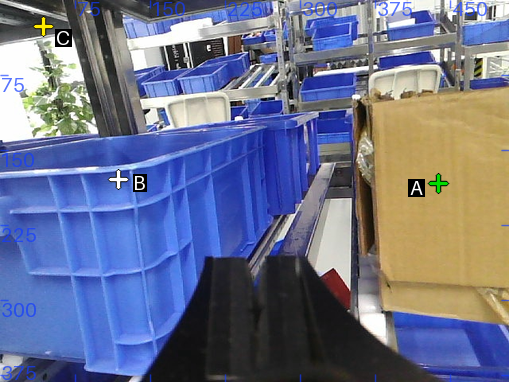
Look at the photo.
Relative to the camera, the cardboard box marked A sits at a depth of 31.3 cm.
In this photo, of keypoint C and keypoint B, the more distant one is keypoint C.
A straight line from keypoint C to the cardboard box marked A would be 106.1 cm long.
